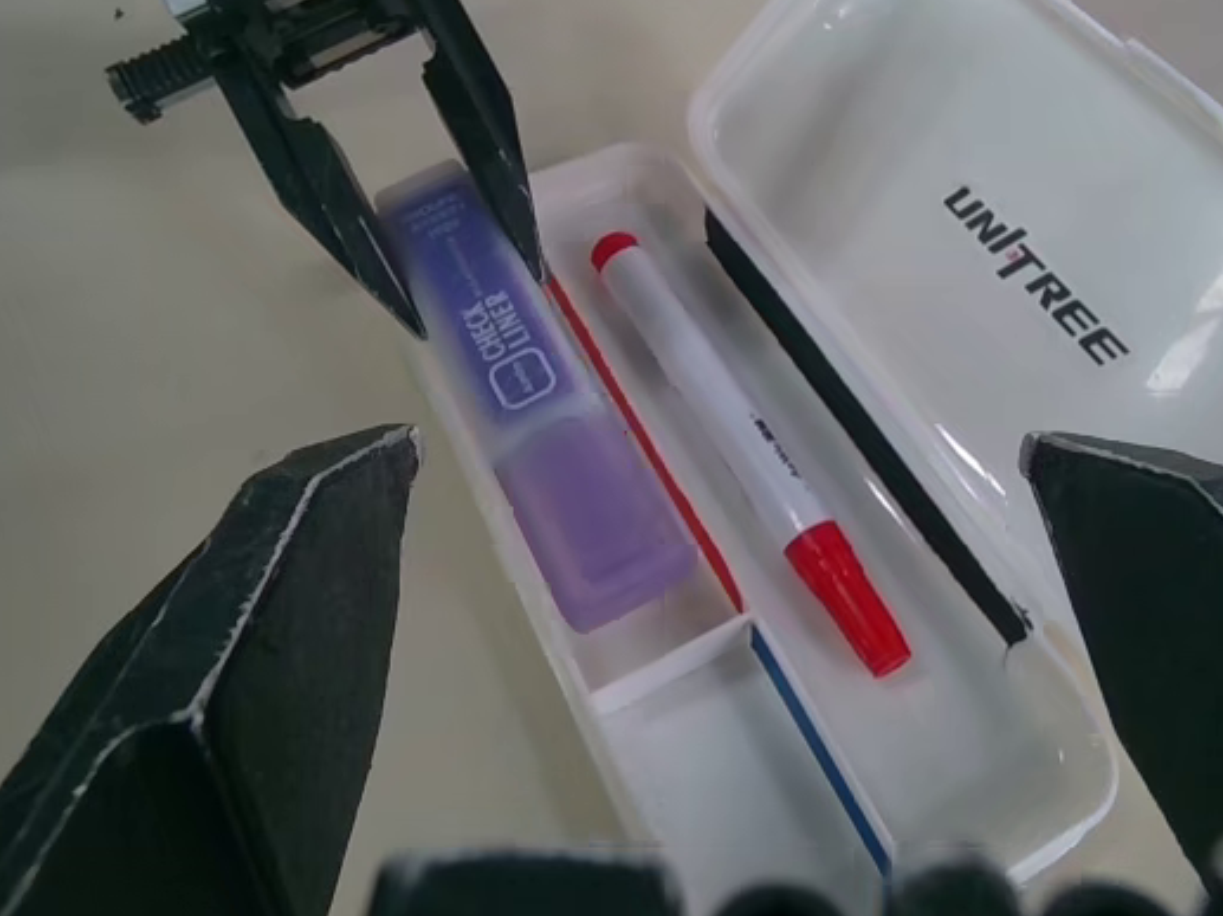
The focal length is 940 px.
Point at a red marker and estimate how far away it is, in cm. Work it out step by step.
Pixel: (784, 498)
Endpoints: (603, 240), (898, 666)
Span in the image = √((898 - 603)² + (666 - 240)²) = 518 px
Physical span ≈ 12.4 cm
Depth = focal length · physical span / span in the image = 940 · 12.4 / 518 = 22.5 cm
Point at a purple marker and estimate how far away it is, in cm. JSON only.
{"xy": [599, 521], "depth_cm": 19.0}
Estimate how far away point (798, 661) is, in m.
0.196
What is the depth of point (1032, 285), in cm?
20.0
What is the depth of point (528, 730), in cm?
18.7
